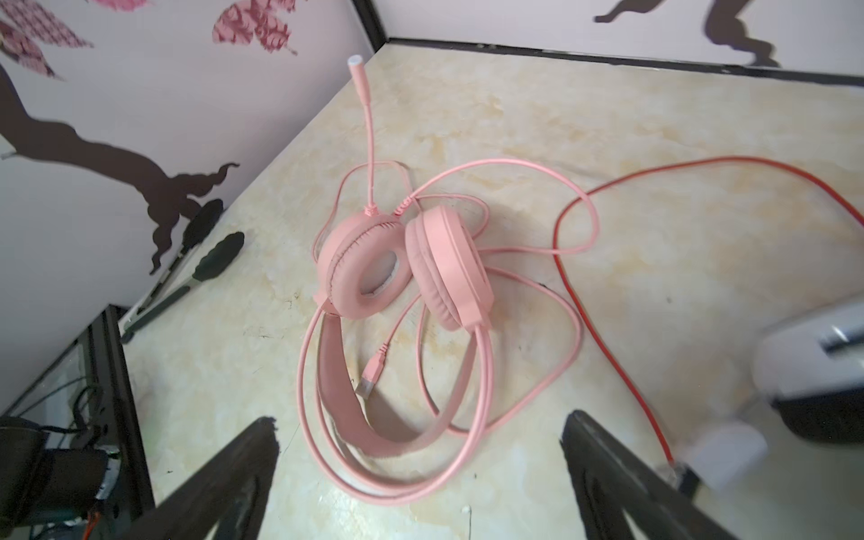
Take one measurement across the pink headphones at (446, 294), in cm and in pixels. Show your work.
Actual size ≈ 23.4 cm
Endpoints: (317, 270), (578, 320)
Size in the image = √((578 − 317)² + (320 − 270)²) = 266 px
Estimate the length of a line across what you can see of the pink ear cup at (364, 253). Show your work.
Actual size ≈ 9.6 cm
Endpoints: (363, 317), (365, 214)
Size in the image = √((365 − 363)² + (317 − 214)²) = 103 px
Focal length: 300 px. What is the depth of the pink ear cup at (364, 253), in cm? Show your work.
Depth = focal length × actual size / size in the image = 300 × 9.6 / 103 = 28.0 cm
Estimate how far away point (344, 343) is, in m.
0.332
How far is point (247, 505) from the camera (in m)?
0.081
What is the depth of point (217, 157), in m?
0.579
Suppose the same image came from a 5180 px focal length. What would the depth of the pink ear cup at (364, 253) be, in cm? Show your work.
Depth = focal length × actual size / size in the image = 5180 × 9.6 / 103 = 482.8 cm
